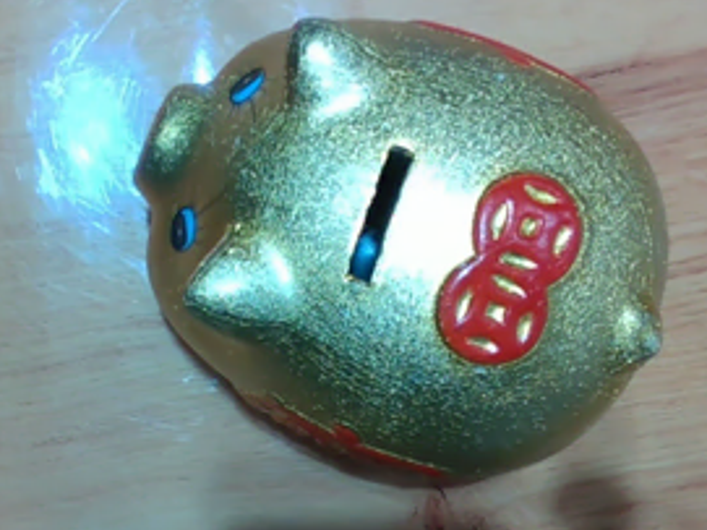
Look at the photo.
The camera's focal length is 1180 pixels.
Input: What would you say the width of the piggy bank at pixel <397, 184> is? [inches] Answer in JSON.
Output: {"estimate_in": 5.8}
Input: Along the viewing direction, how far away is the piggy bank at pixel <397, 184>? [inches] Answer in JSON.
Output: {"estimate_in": 12.1}
